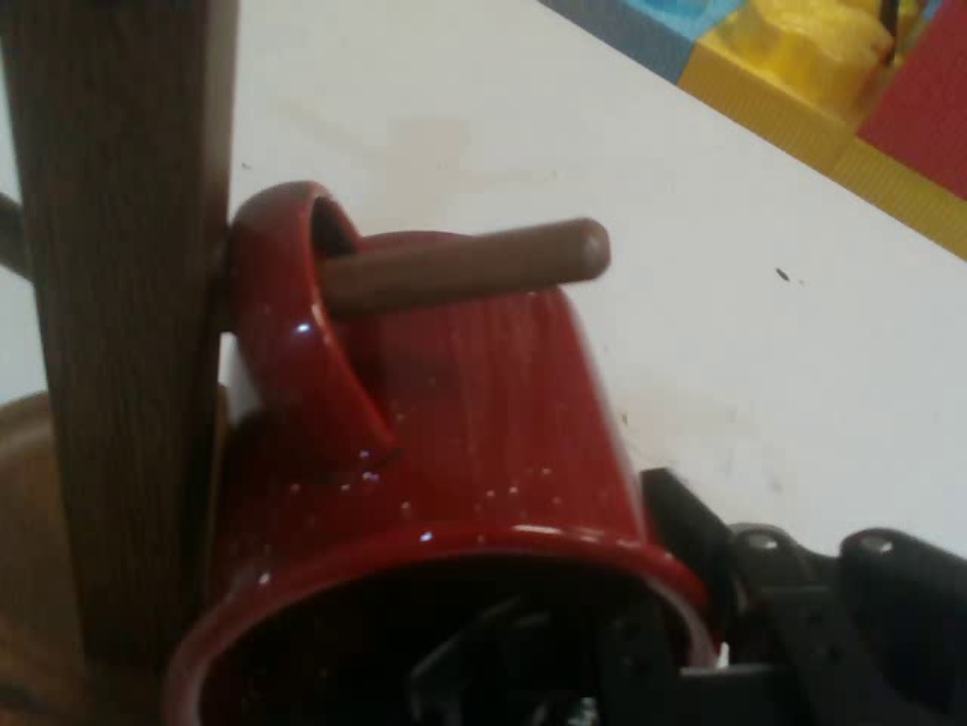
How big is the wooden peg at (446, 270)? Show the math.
Actual size ~ 4.4 cm
Edges: (321, 290), (608, 246)
Size in pixels = sqrt((608 - 321)**2 + (290 - 246)**2) = 290 px
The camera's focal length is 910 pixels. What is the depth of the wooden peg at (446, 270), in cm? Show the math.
Depth = focal length * actual size / size in pixels = 910 * 4.4 / 290 = 13.8 cm
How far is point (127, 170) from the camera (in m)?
0.121
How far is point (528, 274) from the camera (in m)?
0.136
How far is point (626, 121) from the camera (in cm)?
48.1
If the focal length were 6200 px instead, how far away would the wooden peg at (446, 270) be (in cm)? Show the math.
Depth = focal length * actual size / size in pixels = 6200 * 4.4 / 290 = 94.1 cm
